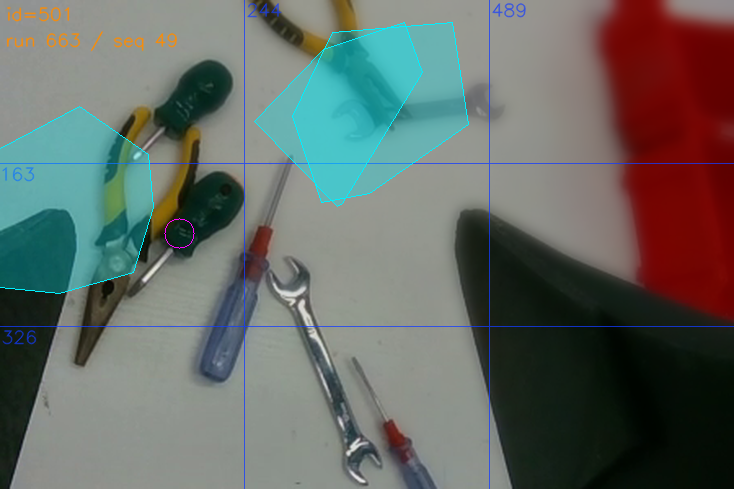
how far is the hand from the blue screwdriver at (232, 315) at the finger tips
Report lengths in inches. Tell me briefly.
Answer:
Around 10.1 inches to the blue screwdriver at (232, 315).
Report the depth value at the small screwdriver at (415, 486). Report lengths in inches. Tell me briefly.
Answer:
The camera is 15.9 inches from the small screwdriver at (415, 486).
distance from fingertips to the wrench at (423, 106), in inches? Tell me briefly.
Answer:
Roughly 15.7 inches.
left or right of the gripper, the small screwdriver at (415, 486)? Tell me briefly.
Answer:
Easy: right.
